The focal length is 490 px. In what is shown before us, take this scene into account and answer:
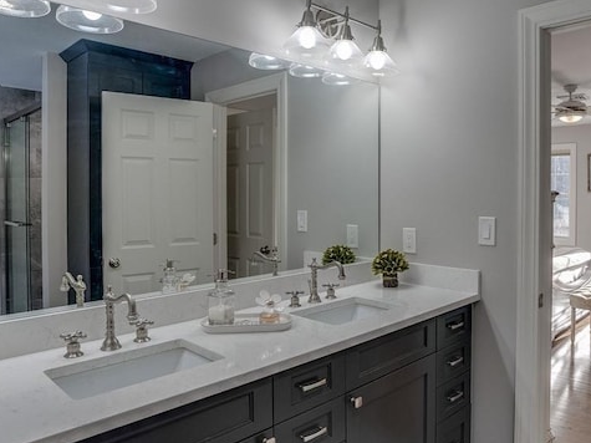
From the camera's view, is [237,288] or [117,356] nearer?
[117,356]

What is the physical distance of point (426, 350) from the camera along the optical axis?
6.49 ft

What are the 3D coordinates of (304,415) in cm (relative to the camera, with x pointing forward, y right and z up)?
(146, 3, -57)

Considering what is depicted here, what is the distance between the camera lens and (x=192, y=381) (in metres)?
1.21

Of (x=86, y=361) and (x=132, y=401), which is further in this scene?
(x=86, y=361)

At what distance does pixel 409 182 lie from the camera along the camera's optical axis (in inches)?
98.7

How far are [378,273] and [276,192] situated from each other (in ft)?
2.15

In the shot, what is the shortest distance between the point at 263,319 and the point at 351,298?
613mm

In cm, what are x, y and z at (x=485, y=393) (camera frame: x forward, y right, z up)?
(226, 88, -79)

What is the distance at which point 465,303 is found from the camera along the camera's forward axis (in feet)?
7.17

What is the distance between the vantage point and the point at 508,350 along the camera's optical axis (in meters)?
2.20

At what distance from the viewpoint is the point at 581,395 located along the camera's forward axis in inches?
131

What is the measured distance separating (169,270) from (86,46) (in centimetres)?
82

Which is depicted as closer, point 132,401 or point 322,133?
point 132,401

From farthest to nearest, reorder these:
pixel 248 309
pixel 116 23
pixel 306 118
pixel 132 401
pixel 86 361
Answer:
1. pixel 306 118
2. pixel 248 309
3. pixel 116 23
4. pixel 86 361
5. pixel 132 401

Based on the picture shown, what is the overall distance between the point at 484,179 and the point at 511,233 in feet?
0.88

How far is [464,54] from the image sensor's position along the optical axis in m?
2.28

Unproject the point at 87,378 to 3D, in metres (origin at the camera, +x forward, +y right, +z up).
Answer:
(1.37, -0.58, -0.44)

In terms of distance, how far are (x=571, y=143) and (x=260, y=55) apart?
6853 millimetres

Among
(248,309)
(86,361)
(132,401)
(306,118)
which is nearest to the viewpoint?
(132,401)

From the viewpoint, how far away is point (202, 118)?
1.94 metres

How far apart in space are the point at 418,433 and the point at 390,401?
11.0 inches

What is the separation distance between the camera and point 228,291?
5.76 feet
